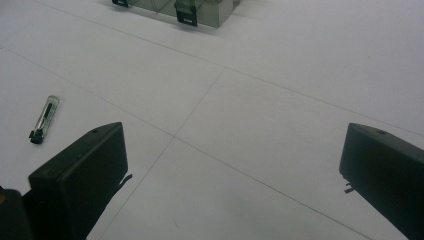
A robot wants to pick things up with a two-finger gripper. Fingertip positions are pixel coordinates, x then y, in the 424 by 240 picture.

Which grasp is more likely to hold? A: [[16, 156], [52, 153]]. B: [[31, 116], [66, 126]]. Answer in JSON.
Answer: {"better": "B", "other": "misses"}

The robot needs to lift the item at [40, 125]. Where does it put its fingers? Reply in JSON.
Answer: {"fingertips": [[34, 121], [63, 119]]}

